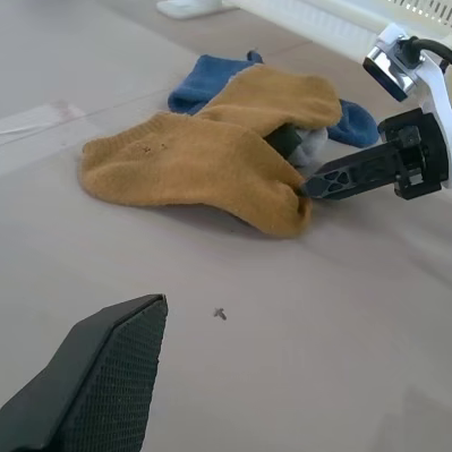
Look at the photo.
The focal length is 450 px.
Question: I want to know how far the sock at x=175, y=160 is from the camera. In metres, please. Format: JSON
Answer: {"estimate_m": 0.313}

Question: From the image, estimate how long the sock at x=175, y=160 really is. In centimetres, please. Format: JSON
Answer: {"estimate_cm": 15.9}

